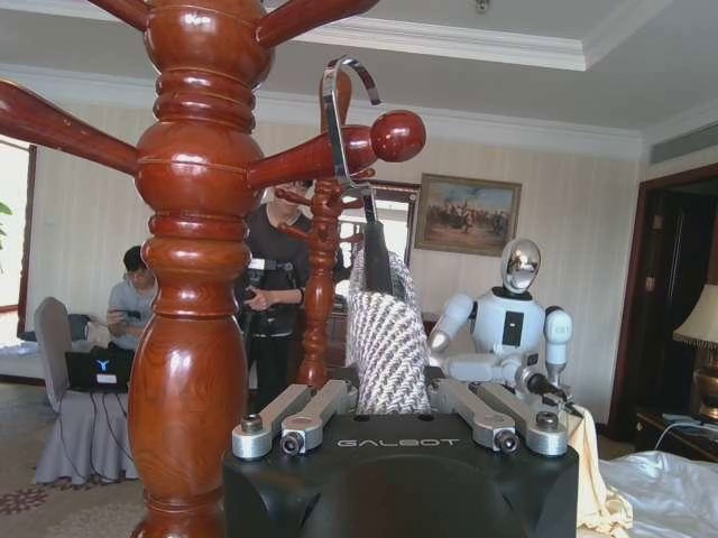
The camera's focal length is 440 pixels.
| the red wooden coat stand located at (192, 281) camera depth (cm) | 29 |
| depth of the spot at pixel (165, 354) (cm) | 29 |
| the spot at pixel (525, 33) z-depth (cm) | 248 |
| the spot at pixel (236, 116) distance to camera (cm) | 29 |
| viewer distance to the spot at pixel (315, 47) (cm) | 263 |
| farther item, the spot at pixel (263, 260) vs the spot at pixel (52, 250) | spot at pixel (52, 250) |
